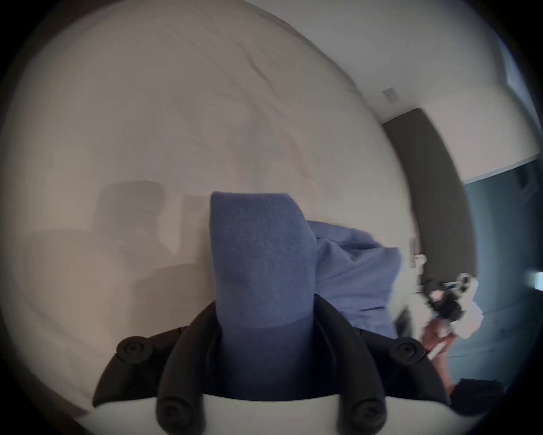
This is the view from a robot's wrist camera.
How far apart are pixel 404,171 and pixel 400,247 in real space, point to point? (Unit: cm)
100.6 cm.
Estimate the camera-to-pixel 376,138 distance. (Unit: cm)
57.1 cm.
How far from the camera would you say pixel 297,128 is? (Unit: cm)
19.1 cm.
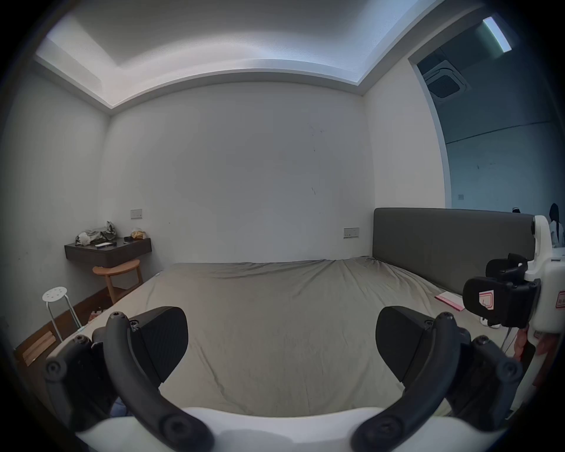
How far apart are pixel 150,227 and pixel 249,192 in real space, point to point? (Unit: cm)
108.5 cm.
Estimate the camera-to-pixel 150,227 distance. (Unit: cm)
134.0 cm.
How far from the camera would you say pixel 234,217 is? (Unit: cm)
143.0 cm.
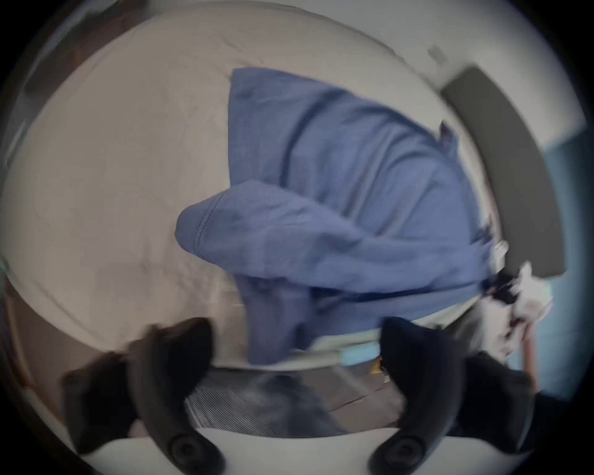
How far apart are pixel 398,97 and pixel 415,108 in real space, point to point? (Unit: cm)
6.2 cm.
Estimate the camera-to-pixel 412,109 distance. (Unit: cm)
27.6 cm.
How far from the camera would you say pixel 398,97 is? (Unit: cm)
26.4 cm.
